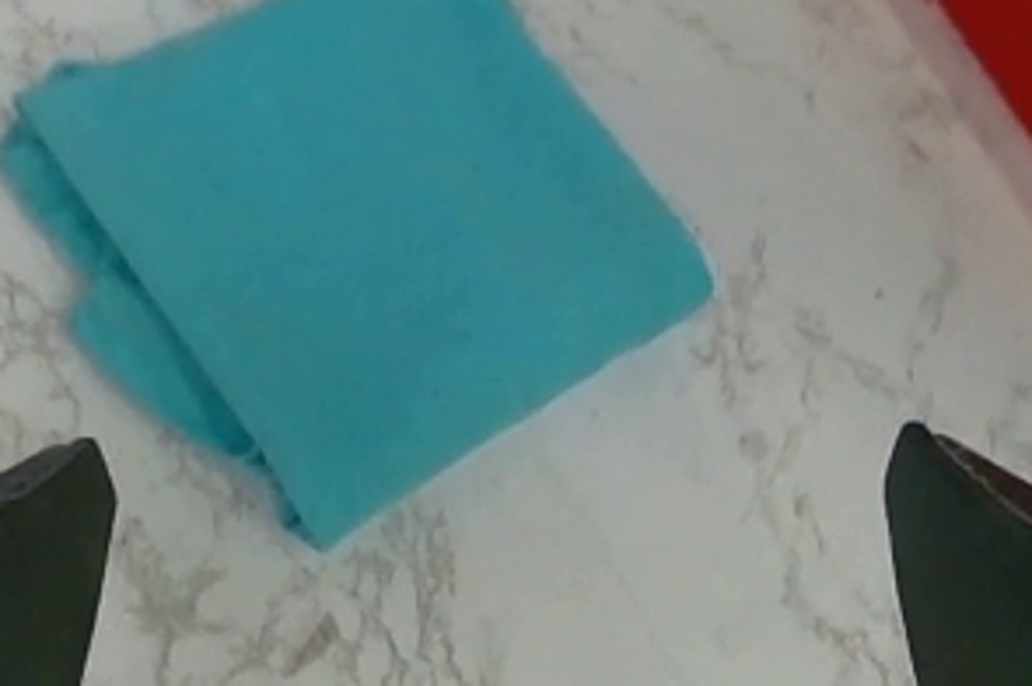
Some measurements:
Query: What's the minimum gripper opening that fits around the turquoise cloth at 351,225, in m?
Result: 0.212 m wide.
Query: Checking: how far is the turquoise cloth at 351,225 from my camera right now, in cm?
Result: Roughly 50.9 cm.
